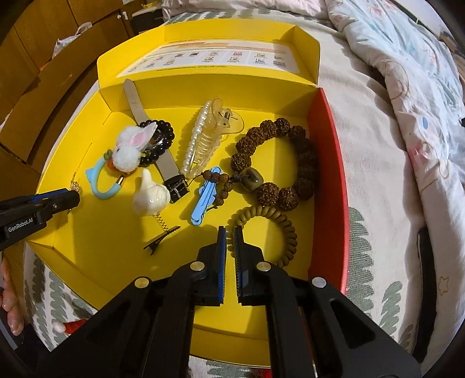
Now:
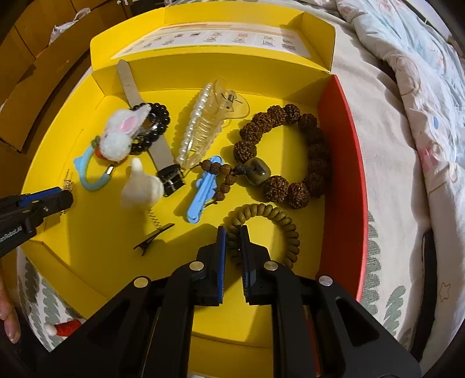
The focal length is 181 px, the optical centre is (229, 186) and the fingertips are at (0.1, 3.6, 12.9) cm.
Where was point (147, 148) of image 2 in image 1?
[154, 160]
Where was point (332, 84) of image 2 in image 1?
[318, 97]
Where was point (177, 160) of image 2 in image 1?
[181, 171]
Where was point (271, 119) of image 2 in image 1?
[263, 133]
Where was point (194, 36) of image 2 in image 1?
[193, 56]
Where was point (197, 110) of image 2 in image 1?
[198, 126]
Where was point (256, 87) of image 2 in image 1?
[250, 103]
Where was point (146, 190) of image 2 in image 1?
[155, 197]
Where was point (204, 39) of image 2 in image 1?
[202, 59]
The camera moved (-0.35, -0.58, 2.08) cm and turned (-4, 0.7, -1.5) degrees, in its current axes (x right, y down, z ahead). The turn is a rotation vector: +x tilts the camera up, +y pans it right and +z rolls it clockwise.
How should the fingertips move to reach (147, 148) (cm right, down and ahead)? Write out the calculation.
Match in image 1: (154, 160)
Lens distortion: small
With the camera's turn undone = (154, 160) rotated by (4, -0.7, 1.5) degrees = (151, 145)
Shift in x = 151 - 147 = 4 px, too small to triangulate
Estimated depth ≈ 15.6 cm
Right of the camera ≈ -7.8 cm
Down from the camera ≈ -3.7 cm
From the fingertips = (right, down, depth) - fingertips = (-7.8, -3.7, 15.6) - (0.1, 3.6, 12.9) = (-7.9, -7.3, 2.7) cm
Between the fingers? no
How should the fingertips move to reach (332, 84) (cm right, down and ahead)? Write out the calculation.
Match in image 1: (318, 97)
Lens distortion: too large to triangulate
Estimated depth ≈ 13.9 cm
Right of the camera ≈ 10.4 cm
Down from the camera ≈ -10.3 cm
From the fingertips = (right, down, depth) - fingertips = (10.4, -10.3, 13.9) - (0.1, 3.6, 12.9) = (10.3, -13.9, 1.0) cm
Between the fingers? no
